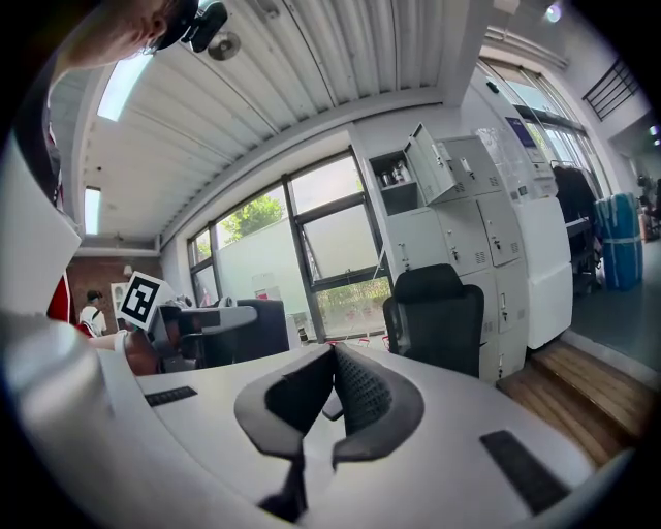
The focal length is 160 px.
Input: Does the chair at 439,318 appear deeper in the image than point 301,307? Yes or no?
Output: no
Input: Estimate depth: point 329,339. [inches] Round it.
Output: Around 73 inches.
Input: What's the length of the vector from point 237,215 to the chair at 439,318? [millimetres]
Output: Approximately 2876 millimetres.
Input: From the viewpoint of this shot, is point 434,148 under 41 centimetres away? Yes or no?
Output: no
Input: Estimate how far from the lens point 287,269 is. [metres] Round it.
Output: Its depth is about 1.99 metres.
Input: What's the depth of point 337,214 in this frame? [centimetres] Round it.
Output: Close to 183 centimetres.
